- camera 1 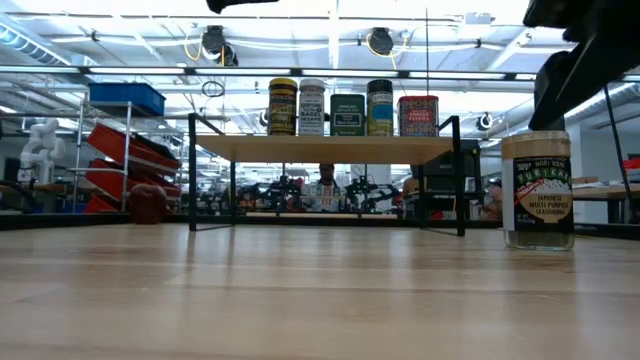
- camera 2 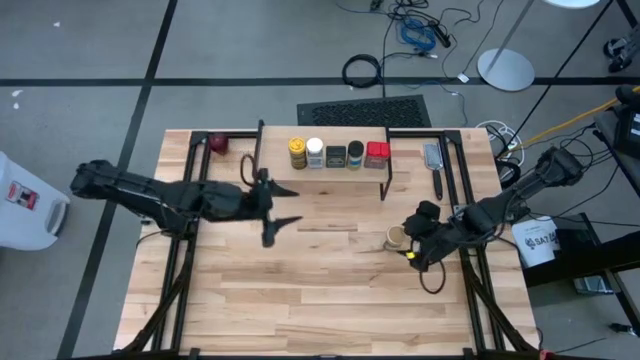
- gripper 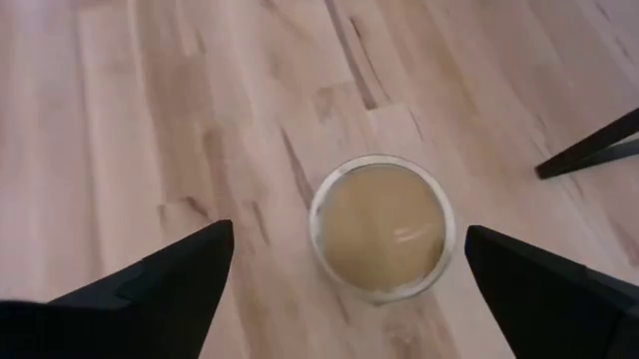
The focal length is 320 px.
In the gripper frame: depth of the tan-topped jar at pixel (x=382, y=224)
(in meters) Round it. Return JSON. {"answer_m": 0.13}
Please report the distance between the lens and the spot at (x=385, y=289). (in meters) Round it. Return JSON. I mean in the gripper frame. {"answer_m": 0.12}
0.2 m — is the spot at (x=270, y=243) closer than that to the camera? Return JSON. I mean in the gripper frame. {"answer": false}
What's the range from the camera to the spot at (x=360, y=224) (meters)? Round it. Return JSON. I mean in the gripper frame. {"answer_m": 0.13}
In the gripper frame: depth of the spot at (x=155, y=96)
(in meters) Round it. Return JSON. {"answer_m": 0.27}
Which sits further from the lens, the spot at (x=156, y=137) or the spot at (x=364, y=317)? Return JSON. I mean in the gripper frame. {"answer": "spot at (x=156, y=137)"}
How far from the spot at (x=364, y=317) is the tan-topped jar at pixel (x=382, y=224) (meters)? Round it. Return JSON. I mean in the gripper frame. {"answer_m": 0.12}
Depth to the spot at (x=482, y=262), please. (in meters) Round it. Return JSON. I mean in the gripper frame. {"answer_m": 0.10}
